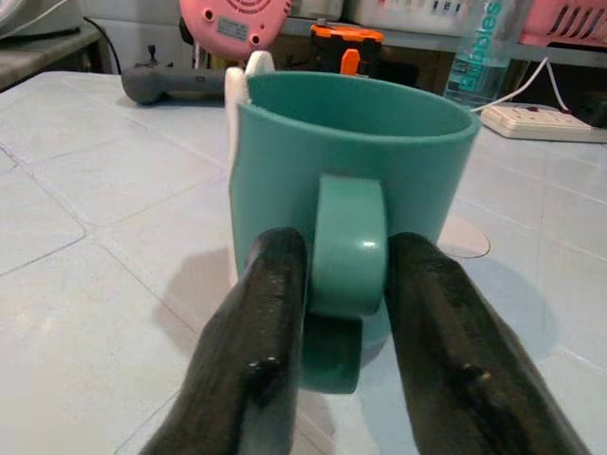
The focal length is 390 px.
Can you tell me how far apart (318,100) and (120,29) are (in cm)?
78.6

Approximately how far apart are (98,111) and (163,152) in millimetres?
124

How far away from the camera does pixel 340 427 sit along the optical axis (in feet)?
0.428

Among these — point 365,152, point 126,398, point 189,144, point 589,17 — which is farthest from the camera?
point 589,17

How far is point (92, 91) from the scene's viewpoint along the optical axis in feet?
1.420

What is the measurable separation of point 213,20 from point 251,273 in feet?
1.436

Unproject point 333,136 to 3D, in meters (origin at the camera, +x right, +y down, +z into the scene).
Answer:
(0.008, -0.023, 0.099)

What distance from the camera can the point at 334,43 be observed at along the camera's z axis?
441 mm

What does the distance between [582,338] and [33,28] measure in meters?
0.728

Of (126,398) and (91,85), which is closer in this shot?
(126,398)

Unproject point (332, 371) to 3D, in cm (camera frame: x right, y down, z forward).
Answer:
(0.7, 3.5, 9.2)

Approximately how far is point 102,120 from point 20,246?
20.4cm

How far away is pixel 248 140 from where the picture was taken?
117 millimetres

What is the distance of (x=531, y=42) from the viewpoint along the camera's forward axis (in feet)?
1.958

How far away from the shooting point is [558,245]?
10.19 inches

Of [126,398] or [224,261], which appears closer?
[126,398]

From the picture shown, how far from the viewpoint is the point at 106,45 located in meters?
0.777

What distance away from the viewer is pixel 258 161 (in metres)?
0.117

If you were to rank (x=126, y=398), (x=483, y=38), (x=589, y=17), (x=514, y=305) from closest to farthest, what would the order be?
(x=126, y=398)
(x=514, y=305)
(x=483, y=38)
(x=589, y=17)

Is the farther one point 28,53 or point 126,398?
point 28,53

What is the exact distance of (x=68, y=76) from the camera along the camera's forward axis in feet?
1.552

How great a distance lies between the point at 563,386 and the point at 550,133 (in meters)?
0.412

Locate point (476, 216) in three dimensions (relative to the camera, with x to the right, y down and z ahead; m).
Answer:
(0.128, -0.005, 0.282)
